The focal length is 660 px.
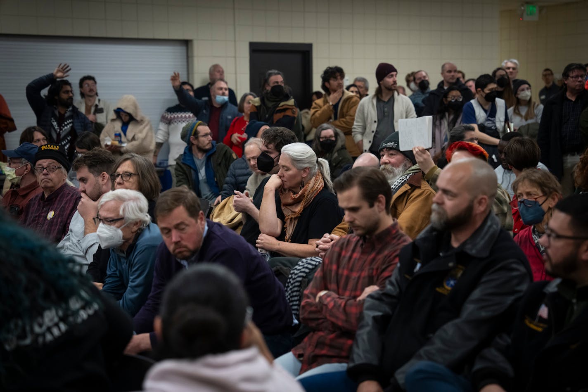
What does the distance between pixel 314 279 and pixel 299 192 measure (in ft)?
3.95

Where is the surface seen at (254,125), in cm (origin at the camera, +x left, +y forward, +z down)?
(38, 630, -67)

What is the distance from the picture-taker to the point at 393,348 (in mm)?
2434

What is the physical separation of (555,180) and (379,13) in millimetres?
7488

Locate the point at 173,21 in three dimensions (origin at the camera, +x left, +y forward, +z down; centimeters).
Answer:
(165, 904, -238)

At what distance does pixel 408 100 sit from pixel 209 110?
2.51 m

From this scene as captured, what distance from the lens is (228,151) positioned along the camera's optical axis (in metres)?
6.24

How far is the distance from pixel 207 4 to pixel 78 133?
2993 mm

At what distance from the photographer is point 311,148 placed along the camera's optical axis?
159 inches

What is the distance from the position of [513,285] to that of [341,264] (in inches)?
29.2

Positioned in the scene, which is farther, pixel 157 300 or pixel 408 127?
pixel 408 127

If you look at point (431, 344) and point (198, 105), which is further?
point (198, 105)

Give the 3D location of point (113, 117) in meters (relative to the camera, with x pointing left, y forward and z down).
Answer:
(2.07, 7.55, -0.89)

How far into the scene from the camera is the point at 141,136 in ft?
24.3

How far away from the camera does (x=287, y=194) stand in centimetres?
407

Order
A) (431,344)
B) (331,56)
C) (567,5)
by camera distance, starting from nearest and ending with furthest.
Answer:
(431,344) → (331,56) → (567,5)

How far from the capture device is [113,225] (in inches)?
131

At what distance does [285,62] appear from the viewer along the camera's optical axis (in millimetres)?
9891

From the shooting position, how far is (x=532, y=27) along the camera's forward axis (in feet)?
42.4

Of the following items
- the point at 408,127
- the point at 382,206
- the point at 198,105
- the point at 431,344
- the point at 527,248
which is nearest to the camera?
the point at 431,344

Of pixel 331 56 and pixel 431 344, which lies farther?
pixel 331 56

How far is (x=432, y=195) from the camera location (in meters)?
3.59

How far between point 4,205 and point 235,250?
3199 millimetres
